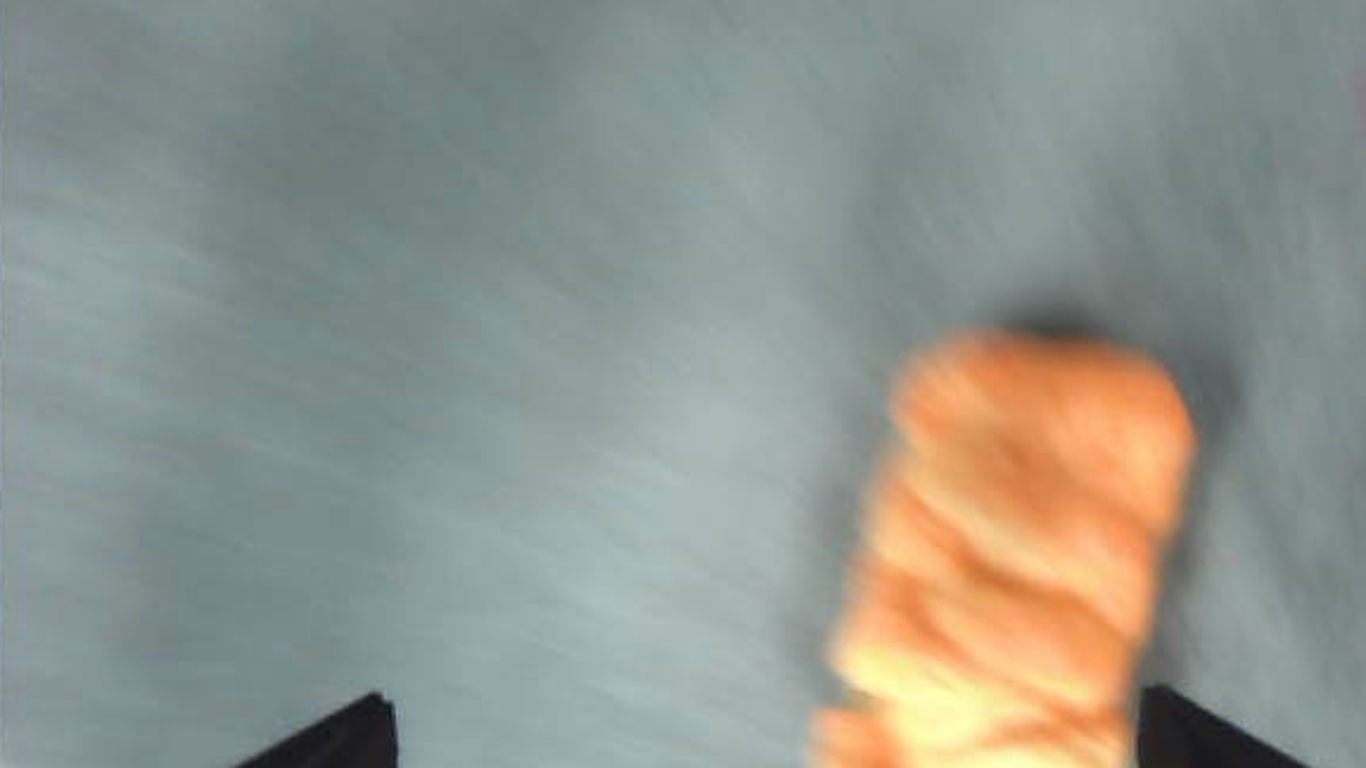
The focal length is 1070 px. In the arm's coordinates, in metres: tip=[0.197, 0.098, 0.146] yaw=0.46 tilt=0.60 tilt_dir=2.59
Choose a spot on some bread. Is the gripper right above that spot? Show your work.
Bread: at (1009, 600)
Going straight down, the gripper lands at: (927, 677)
Gap right in the picture ≈ 0.016 m
Gap up in the picture ≈ 0.014 m
Picture right, in the arm's axes = (cos(yaw), sin(yaw)) = (cos(0.46), sin(0.46)) = (0.896, 0.444)
Picture up, in the arm's axes = (-sin(yaw), cos(yaw)) = (-0.444, 0.896)
Move = gap right · picture right + gap up · picture up = 0.016 · (0.896, 0.444) + 0.014 · (-0.444, 0.896) = (0.008, 0.020) m
New position = tip + move = (0.197, 0.098) + (0.008, 0.020) = (0.205, 0.118) m
Distance to move = √(0.008² + 0.020²) = 0.022 m
Lined up (within 0.02 m)? 0.022 ≥ 0.02, so no
